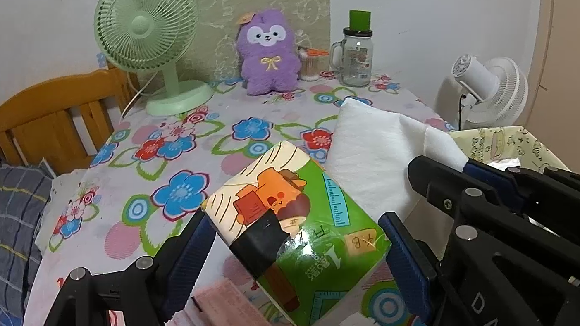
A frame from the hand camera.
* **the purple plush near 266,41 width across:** 13.1 centimetres
